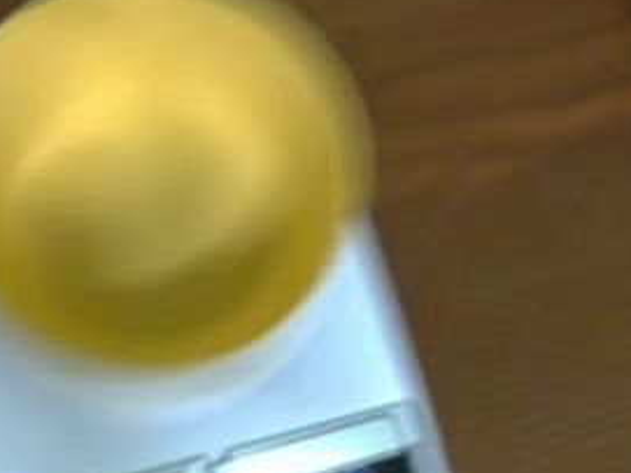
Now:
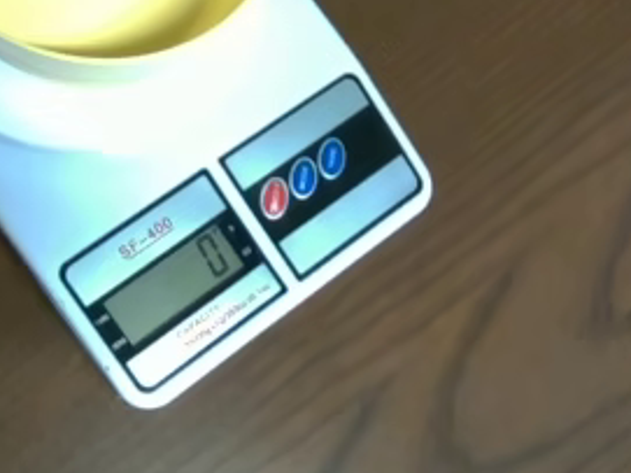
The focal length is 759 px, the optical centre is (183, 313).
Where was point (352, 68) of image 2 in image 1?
[416, 396]
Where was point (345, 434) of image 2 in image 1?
out of view
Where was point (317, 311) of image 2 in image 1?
out of view
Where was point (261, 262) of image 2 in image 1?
out of view
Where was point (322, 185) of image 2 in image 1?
out of view
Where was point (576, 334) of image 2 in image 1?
out of view
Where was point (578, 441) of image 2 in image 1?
out of view
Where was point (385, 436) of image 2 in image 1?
out of view
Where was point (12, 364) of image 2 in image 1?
out of view
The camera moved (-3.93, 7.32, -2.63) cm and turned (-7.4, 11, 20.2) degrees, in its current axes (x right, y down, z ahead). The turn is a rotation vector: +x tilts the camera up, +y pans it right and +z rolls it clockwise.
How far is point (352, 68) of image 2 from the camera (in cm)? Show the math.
Match in image 1: (416, 396)
Lens distortion: small
Corrected for the turn = (416, 396) rotated by (7.4, -11, -20.2) degrees = (263, 241)
Parallax in y = 241 − 68 = 173 px
Pixels from centre = 241 − 313 = -72 px
Depth = (focal length × move down − pixels from centre × move ahead) / parallax = (759 × 7.32 − (-72) × (-2.63)) / 173 = (5555.88 − 189.36) / 173 = 5366.52 / 173 = 31.0 cm
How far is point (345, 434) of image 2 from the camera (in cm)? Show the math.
Match in image 1: out of view, so can't triangulate
Depth ≈ 30.0 cm
